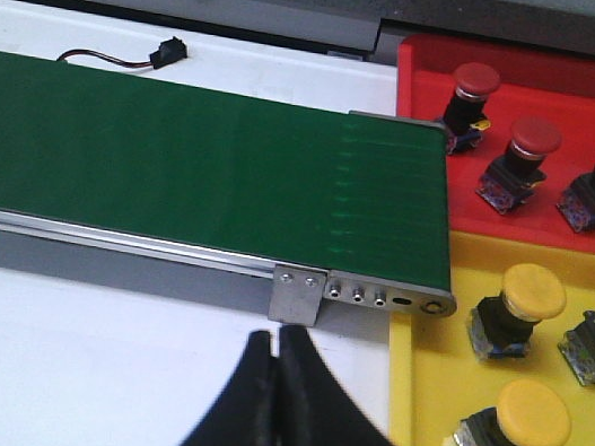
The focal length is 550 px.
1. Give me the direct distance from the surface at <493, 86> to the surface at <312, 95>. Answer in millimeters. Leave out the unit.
172
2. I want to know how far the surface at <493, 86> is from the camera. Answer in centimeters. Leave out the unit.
46.7
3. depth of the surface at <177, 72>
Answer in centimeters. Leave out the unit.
55.4
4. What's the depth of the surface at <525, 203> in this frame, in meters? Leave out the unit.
0.491
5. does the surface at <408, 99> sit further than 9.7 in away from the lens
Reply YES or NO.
YES
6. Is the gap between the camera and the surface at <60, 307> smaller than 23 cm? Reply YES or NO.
NO
